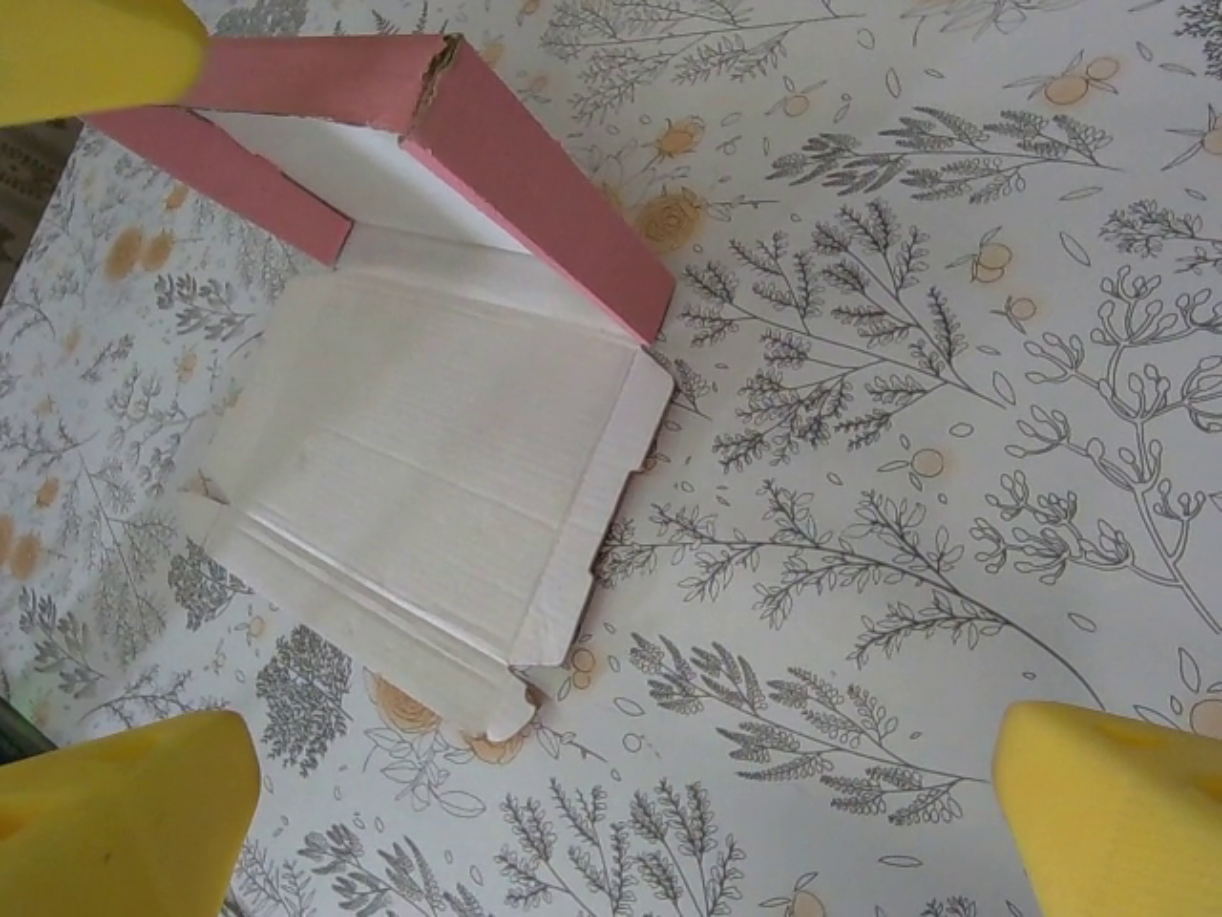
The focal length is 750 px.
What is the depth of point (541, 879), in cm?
24.5
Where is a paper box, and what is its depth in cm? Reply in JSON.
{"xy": [434, 438], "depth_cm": 31.9}
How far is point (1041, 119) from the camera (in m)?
0.237
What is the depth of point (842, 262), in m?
0.255
